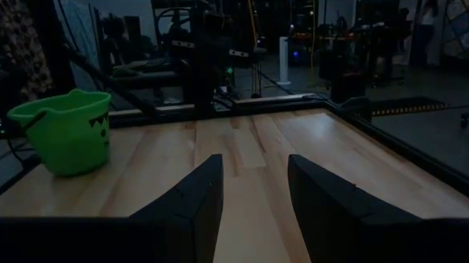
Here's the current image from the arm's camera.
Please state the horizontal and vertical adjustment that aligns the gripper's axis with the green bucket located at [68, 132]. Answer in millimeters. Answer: Left by 292 mm / down by 118 mm.
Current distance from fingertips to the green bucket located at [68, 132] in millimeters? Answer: Roughly 440 mm.
